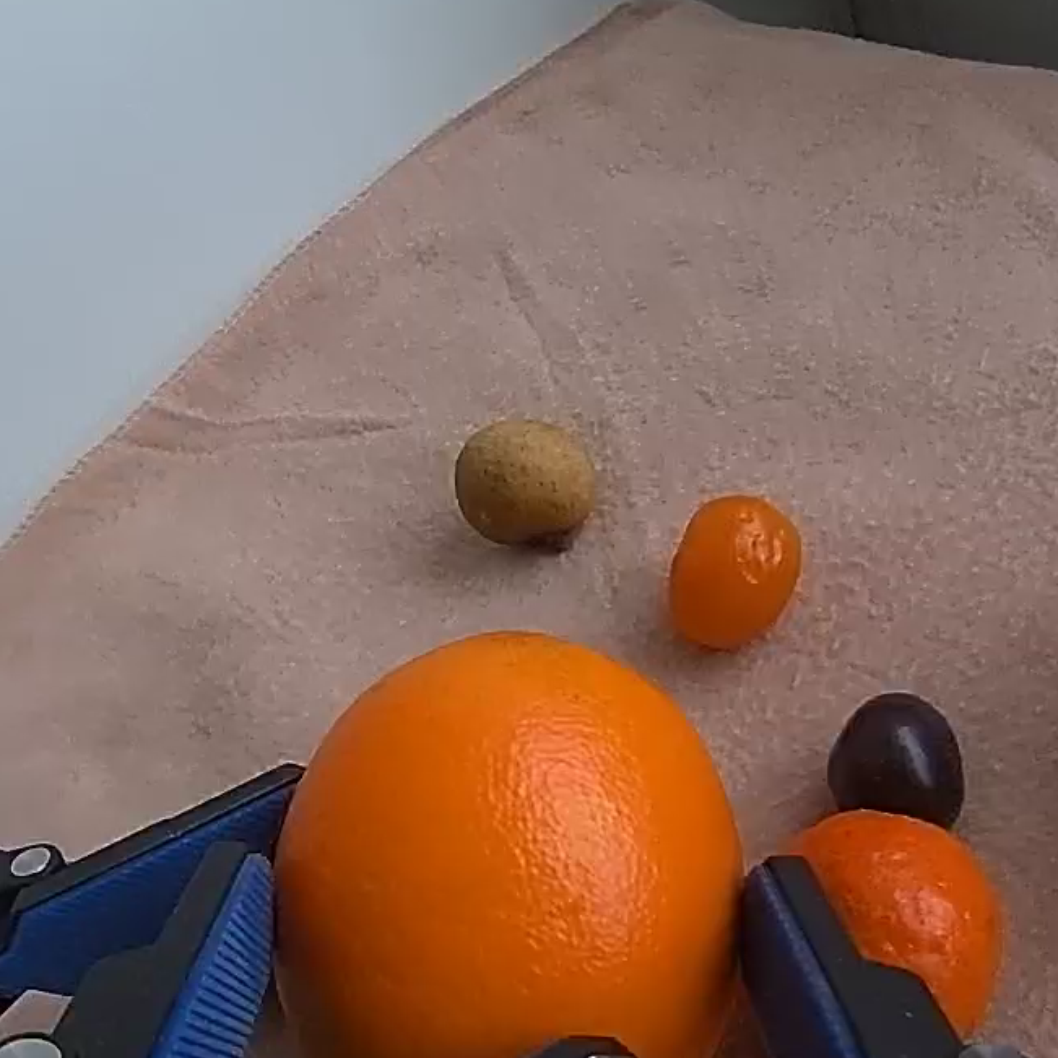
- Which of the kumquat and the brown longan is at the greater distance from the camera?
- The brown longan
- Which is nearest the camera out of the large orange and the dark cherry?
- The large orange
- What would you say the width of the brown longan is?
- About 0.030 m
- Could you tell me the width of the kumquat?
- About 0.024 m
